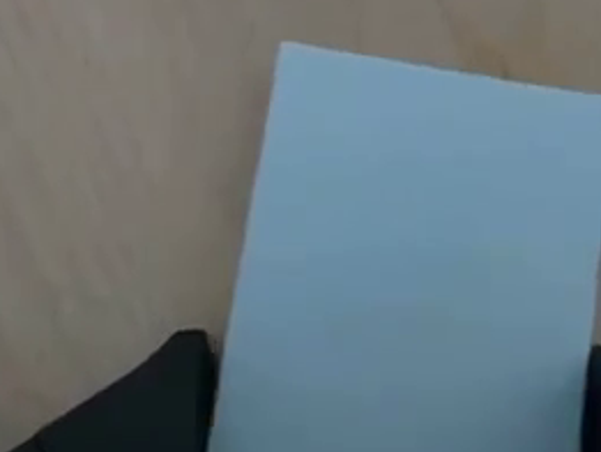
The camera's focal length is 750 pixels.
Question: Along the viewing direction, how far away is the spot at (401, 116) in m?
Answer: 0.104 m.

Question: Checking: how far is the spot at (295, 275) from my camera right now in m?
Answer: 0.102 m.

Question: What's the distance from my viewpoint to the spot at (500, 363) in m?
Answer: 0.101 m.

Question: Could you check if the spot at (473, 305) is closer to the camera than 0.05 m?
Answer: No.

Question: Camera-to-spot at (5, 437) range in m?
Answer: 0.099 m.

Question: Could you work out the distance between the spot at (401, 116) and the spot at (332, 280) in m?
Answer: 0.025 m.

Question: For this image, determine the depth of the spot at (556, 26). Give it in m.
Answer: 0.107 m.

Question: How far does the camera sit from the spot at (332, 280) in m?
Answer: 0.102 m.

